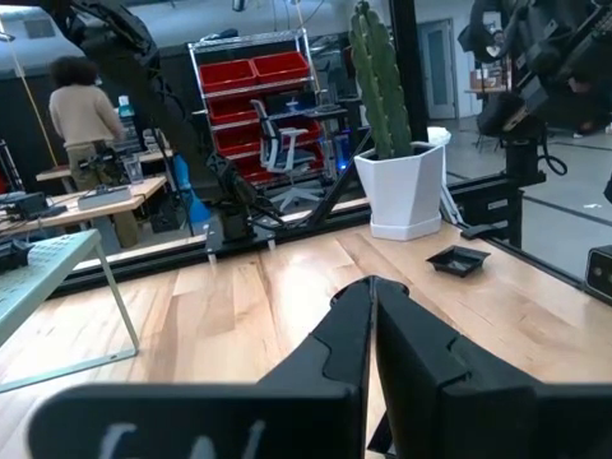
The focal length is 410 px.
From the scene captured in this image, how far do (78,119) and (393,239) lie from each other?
8.050ft

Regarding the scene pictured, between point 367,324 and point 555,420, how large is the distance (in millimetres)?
48

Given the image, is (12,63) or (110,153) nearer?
(110,153)

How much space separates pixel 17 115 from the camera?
3.740m

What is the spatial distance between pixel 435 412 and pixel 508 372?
0.041 ft

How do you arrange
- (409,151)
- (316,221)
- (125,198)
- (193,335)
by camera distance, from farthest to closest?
1. (125,198)
2. (316,221)
3. (409,151)
4. (193,335)

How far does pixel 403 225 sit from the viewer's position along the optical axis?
0.662 meters

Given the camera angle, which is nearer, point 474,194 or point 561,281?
point 561,281

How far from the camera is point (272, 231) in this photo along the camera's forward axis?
2.526ft

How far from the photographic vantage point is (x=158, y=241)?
6.566 ft

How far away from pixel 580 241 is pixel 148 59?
2.597 meters

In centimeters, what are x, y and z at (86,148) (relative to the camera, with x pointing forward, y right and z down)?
(239.2, -122.2, -45.1)

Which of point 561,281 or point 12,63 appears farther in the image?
point 12,63

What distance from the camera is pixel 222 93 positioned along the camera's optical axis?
14.257ft

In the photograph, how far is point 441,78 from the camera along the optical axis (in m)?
4.337

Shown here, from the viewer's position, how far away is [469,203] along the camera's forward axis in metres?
0.799

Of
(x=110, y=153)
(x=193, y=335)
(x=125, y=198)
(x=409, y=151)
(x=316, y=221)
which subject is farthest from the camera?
(x=110, y=153)

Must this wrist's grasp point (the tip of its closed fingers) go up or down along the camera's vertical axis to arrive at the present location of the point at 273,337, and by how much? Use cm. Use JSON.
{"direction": "down", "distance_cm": 10.2}

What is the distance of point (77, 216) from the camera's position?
181.5 cm

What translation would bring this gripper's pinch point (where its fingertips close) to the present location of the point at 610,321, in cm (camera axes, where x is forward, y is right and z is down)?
(26.6, 27.6, 6.9)

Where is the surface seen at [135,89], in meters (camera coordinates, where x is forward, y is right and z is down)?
(0.583, -0.232, -0.191)

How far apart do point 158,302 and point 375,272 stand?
322mm

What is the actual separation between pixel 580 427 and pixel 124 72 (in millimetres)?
632

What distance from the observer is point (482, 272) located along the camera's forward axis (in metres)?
0.520

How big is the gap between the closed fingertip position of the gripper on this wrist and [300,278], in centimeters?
50.1

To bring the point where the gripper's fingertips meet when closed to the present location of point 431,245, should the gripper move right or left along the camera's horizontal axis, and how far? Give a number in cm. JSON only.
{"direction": "right", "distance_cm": 17.9}

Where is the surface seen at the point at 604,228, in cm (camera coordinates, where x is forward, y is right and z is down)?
(246.3, 189.5, -0.4)
